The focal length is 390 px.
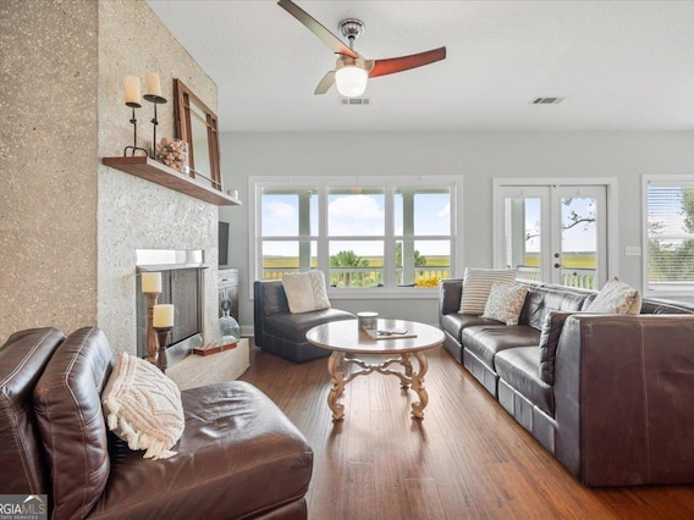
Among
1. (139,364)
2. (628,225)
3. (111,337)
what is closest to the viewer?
(139,364)

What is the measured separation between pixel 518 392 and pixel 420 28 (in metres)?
2.62

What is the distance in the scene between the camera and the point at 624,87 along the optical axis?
3.76 metres

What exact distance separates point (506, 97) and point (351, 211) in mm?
2377

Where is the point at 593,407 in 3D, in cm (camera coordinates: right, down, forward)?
(114, 68, 173)

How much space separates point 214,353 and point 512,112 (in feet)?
13.7

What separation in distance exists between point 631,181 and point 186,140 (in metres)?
5.60

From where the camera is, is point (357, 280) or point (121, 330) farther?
point (357, 280)

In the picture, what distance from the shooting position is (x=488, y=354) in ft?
9.43

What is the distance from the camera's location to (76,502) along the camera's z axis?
1.05 metres

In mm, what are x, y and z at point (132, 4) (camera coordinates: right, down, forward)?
(-1342, -1609, 2475)

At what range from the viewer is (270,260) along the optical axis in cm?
546

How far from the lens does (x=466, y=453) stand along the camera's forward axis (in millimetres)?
2093

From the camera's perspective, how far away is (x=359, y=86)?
2.43m

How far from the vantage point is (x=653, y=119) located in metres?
4.67

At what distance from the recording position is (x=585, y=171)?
519 cm

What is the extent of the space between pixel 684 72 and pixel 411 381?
3.82 m

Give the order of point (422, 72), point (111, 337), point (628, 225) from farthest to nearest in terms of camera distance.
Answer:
1. point (628, 225)
2. point (422, 72)
3. point (111, 337)

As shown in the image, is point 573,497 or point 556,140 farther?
point 556,140

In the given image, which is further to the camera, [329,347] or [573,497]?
[329,347]

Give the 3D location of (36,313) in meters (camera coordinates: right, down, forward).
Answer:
(-1.69, 0.29, 2.17)

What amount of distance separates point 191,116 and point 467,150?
359cm

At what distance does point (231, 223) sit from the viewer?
5.34 m
